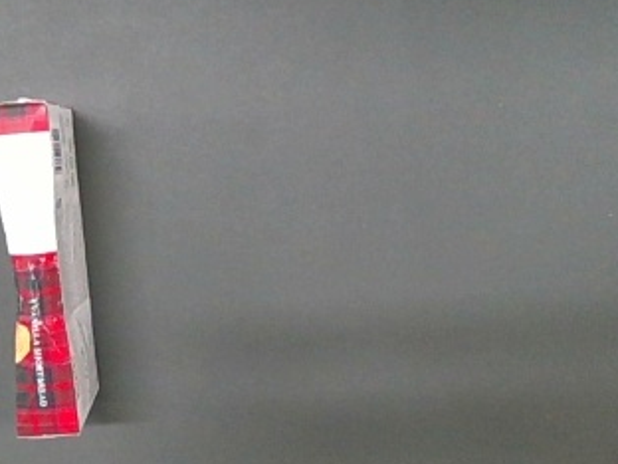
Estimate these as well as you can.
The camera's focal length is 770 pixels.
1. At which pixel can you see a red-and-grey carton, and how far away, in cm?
x=46, y=276, 46.0 cm
